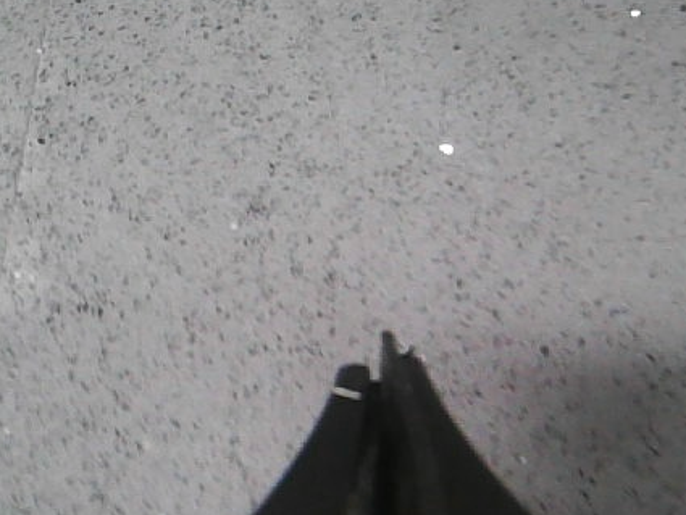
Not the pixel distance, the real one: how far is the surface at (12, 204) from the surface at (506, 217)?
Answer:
Straight line: 16.8 centimetres.
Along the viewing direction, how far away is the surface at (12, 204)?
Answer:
Approximately 27.7 centimetres.
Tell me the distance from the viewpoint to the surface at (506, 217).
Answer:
Looks like 26.0 centimetres.
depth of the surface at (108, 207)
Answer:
Around 27.4 centimetres.
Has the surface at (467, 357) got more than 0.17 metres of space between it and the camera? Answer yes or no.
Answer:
Yes.
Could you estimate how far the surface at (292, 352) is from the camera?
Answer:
Maybe 25.0 centimetres.
